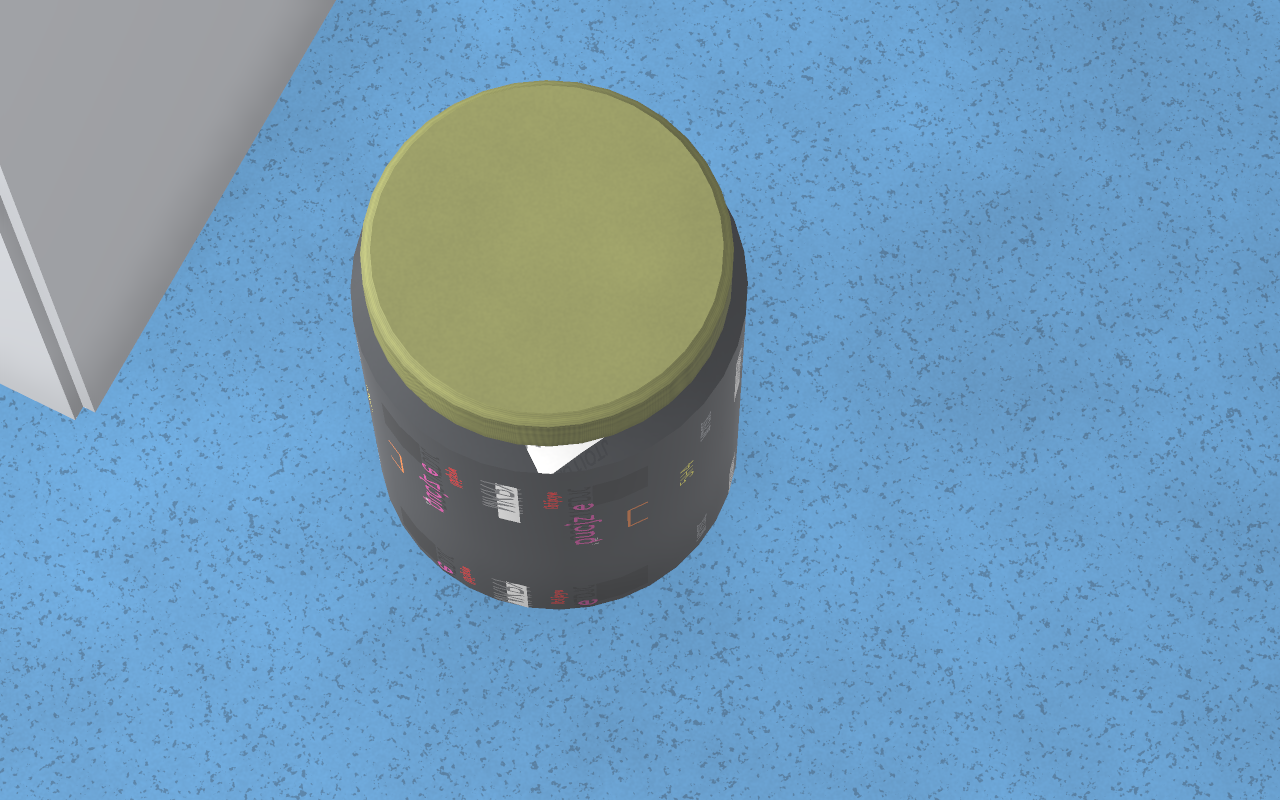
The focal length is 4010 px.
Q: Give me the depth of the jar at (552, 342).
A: 756 millimeters.
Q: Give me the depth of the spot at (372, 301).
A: 760 millimeters.
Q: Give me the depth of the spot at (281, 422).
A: 874 millimeters.
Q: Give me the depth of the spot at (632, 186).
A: 767 millimeters.
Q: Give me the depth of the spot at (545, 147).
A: 770 millimeters.
